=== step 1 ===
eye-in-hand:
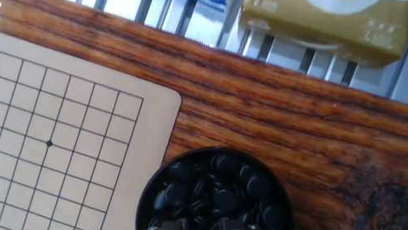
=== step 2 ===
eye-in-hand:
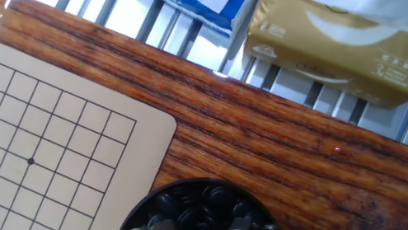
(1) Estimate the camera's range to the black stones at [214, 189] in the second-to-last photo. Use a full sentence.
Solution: The black stones at [214, 189] in the second-to-last photo sits 30.5 cm from the camera.
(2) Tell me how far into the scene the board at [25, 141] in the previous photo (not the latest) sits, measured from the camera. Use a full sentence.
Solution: As far as I can tell, the board at [25, 141] in the previous photo (not the latest) is 35.4 cm from the camera.
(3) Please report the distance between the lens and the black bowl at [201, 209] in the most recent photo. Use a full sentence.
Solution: The black bowl at [201, 209] in the most recent photo lies at roughly 27.4 cm from the camera.
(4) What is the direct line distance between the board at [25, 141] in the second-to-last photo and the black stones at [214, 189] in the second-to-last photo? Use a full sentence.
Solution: The estimated distance from the black stones at [214, 189] in the second-to-last photo to the board at [25, 141] in the second-to-last photo is 18.6 cm.
